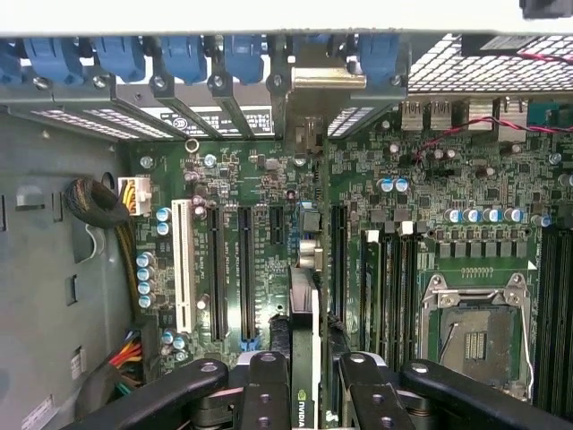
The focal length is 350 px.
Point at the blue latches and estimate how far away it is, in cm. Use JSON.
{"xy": [183, 58], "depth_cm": 10.7}
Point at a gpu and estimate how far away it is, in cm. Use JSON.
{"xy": [304, 304], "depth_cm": 13.2}
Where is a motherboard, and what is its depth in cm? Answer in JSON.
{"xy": [243, 179], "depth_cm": 23.2}
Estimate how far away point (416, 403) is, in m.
0.093
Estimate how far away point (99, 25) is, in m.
0.079
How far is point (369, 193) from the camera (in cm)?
23.4
